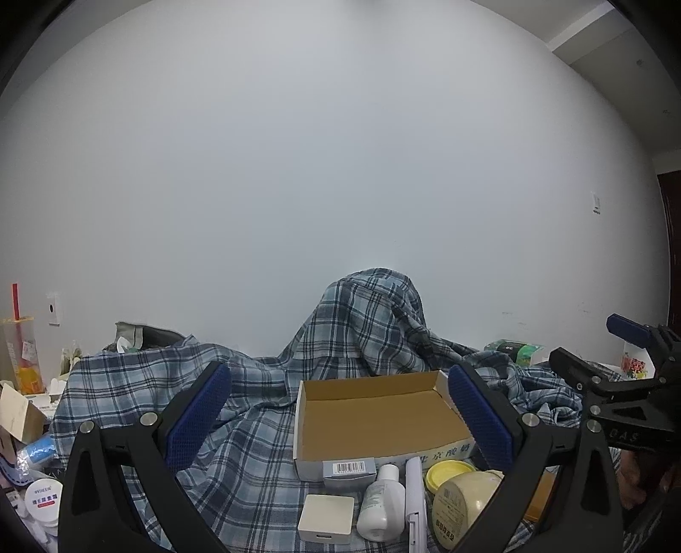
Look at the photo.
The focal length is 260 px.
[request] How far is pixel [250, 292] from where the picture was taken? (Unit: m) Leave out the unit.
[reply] 0.530
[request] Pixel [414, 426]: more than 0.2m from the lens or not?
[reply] yes
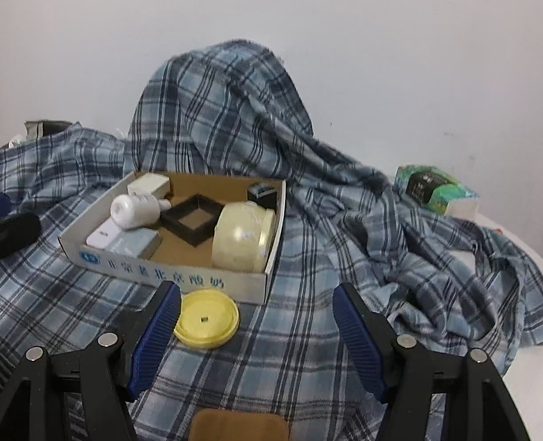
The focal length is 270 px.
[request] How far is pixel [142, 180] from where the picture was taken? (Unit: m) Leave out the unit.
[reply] 0.359
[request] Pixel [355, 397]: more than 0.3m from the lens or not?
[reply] no
